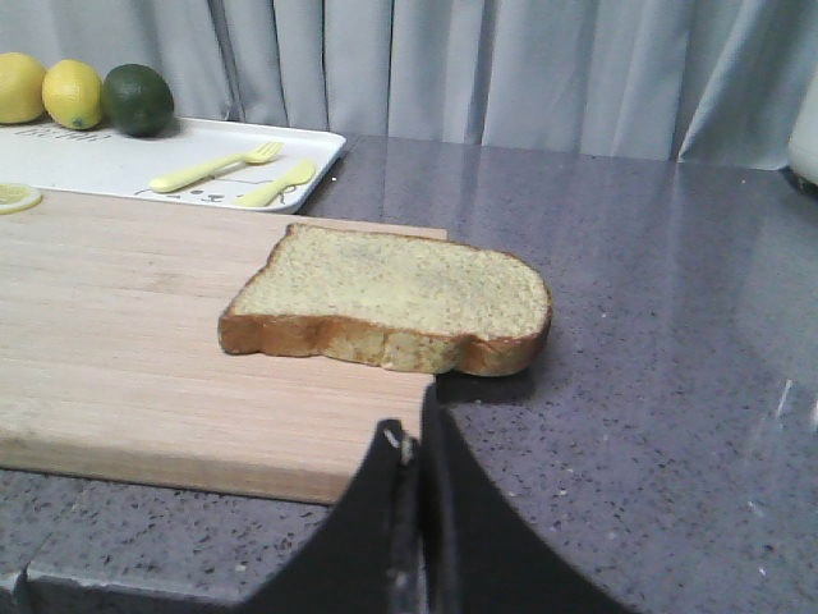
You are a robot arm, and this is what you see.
For the fingertips to be even with the bread, the arm must advance 167 mm.
The side-to-side move that centers the gripper on the bread is 9 mm left.
